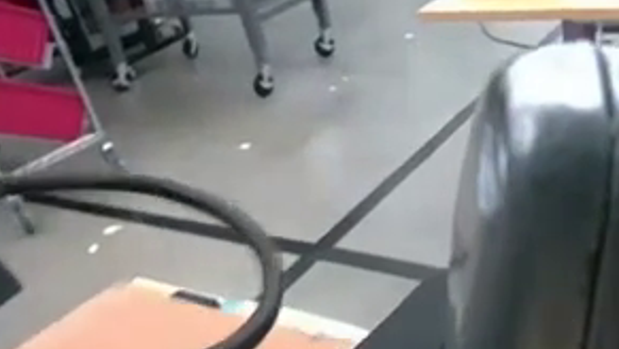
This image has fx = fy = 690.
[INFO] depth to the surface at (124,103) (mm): 3962
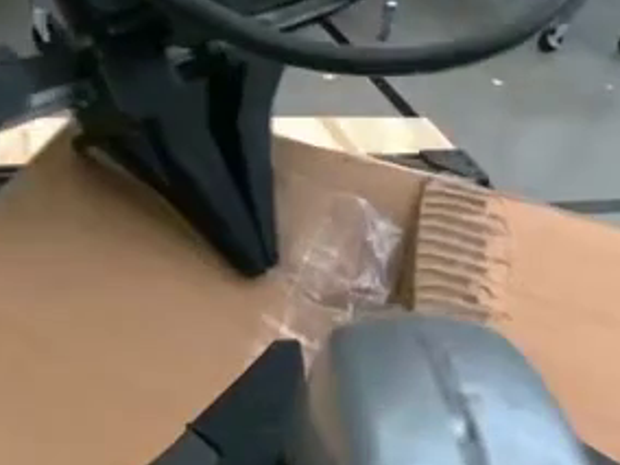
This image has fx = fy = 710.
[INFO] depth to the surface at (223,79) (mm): 249
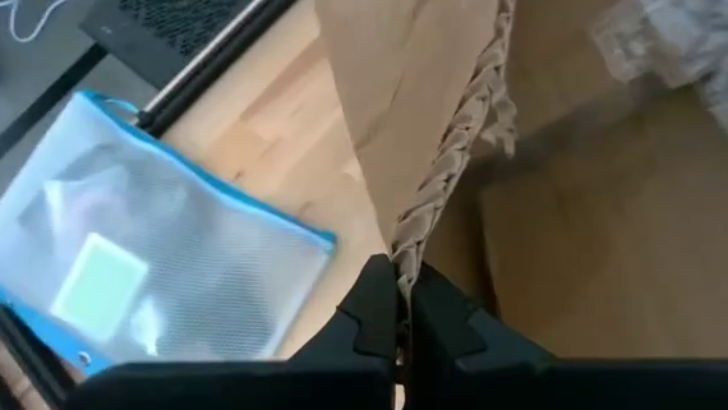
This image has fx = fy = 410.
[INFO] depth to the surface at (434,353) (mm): 67
